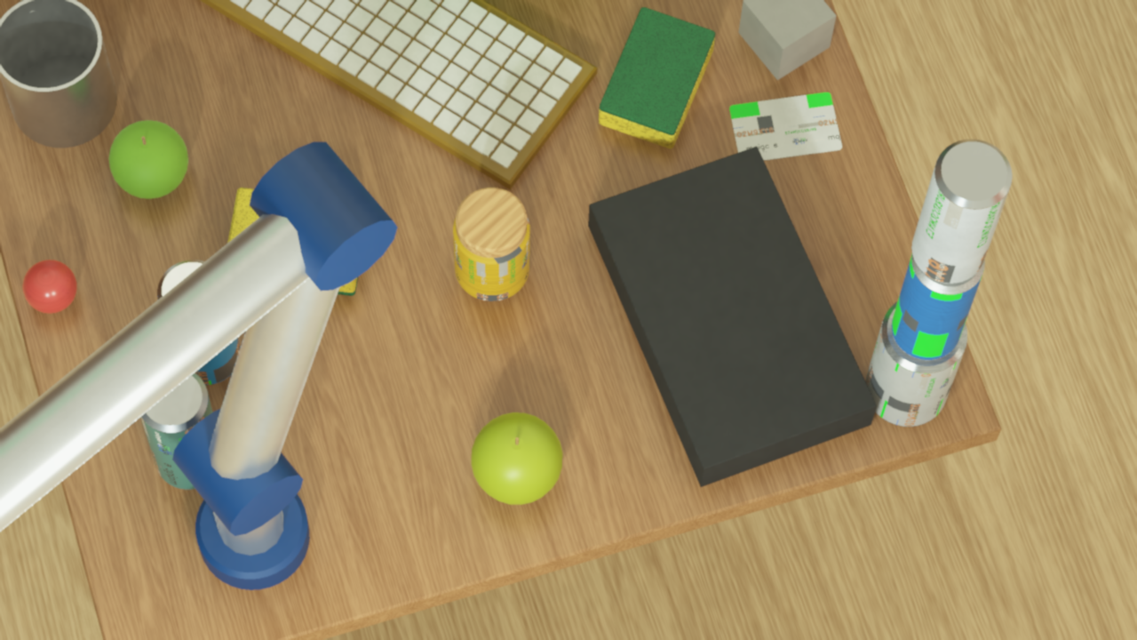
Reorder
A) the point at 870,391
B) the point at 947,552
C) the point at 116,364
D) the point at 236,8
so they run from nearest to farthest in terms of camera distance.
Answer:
the point at 116,364 < the point at 870,391 < the point at 236,8 < the point at 947,552

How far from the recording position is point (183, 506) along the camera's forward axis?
7.697ft

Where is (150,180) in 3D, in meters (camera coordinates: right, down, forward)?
(-0.336, -0.112, 2.405)

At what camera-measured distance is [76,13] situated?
2419 mm

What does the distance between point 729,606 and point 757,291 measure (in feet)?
3.141

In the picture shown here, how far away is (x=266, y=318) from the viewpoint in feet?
6.567

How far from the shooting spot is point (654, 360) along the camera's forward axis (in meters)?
2.366

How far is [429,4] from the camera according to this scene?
250.5 cm

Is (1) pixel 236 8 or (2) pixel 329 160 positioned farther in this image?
(1) pixel 236 8

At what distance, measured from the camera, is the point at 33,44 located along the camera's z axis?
2463 mm

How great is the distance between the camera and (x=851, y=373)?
2353 mm

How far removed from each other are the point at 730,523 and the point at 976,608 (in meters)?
0.285

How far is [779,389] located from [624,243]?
174 millimetres

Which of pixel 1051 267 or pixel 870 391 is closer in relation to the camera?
pixel 870 391

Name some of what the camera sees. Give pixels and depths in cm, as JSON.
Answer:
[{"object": "can", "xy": [932, 313], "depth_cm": 218.8}, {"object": "card", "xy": [787, 126], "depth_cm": 248.4}]

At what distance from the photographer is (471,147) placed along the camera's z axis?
2.457 metres

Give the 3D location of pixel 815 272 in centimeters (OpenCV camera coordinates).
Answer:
(20.1, -3.9, 243.4)

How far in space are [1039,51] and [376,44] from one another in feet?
4.217
